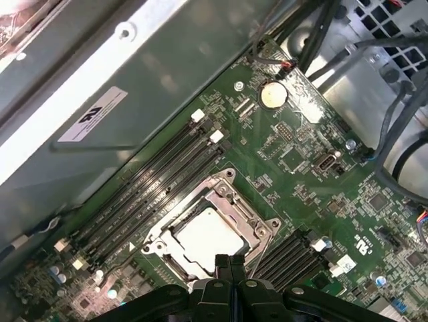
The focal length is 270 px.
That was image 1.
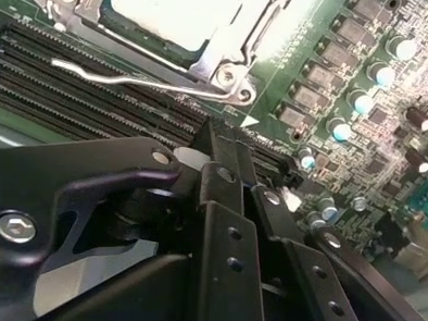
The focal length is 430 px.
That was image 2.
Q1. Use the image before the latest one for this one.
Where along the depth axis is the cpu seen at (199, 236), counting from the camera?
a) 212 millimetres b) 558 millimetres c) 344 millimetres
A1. a

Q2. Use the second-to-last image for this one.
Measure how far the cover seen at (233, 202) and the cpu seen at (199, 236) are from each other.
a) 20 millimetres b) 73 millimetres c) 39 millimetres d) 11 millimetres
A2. c

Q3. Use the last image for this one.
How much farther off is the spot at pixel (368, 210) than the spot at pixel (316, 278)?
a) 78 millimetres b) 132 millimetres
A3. b

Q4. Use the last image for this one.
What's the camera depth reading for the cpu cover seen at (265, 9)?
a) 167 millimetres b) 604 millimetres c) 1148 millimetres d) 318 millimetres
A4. a

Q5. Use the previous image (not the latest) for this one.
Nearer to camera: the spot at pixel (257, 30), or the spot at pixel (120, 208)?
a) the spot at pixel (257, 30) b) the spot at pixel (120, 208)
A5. a

